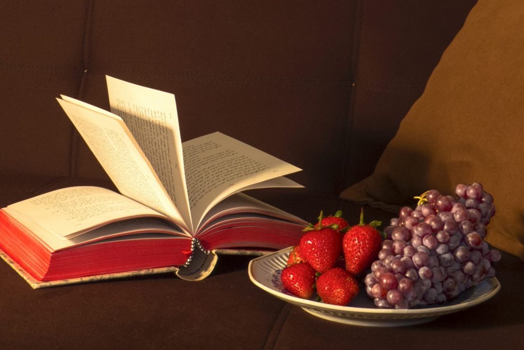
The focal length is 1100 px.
The true length of the white ceramic plate, not its pixel size, is 19 cm.
A gripper closing on the red strawberry at column 361, row 245 needs an opening of about 3 cm.
The bunch of grapes measures 8 cm across.
The overall length of the red strawberry at column 361, row 245 works out to 5 cm.
Taking depth into account, the red strawberry at column 361, row 245 and the bunch of grapes at column 435, row 250 are 6 cm apart.
